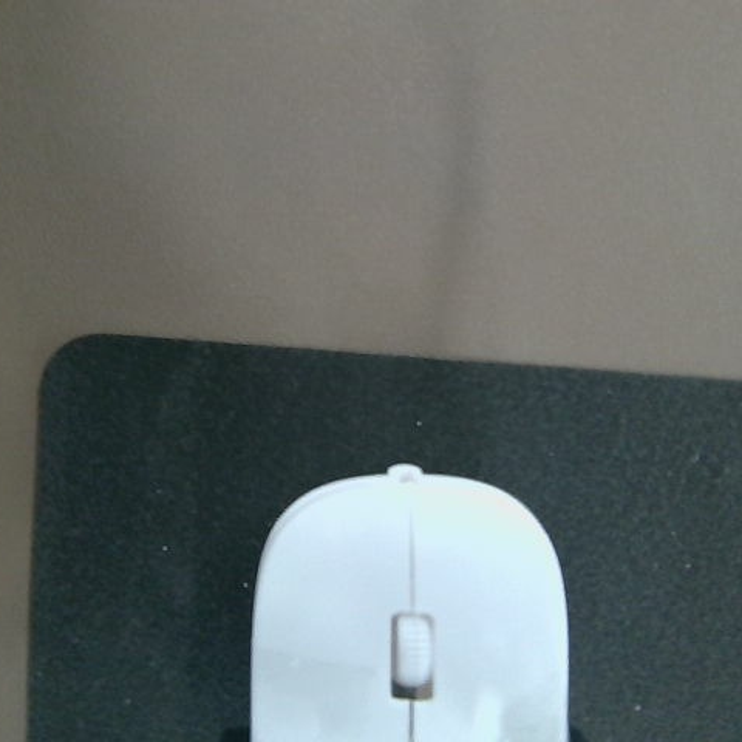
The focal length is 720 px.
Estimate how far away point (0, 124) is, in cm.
13.5
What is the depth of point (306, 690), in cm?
12.3
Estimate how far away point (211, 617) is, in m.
0.159
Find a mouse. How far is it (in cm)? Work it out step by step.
Pixel: (411, 606)
Opposite edges: (254, 602), (565, 602)
Size in the image = 565 - 254 = 311 px
Actual size ≈ 5.3 cm
Distance from the camera = focal length * actual size / size in the image = 720 * 5.3 / 311 = 12.3 cm
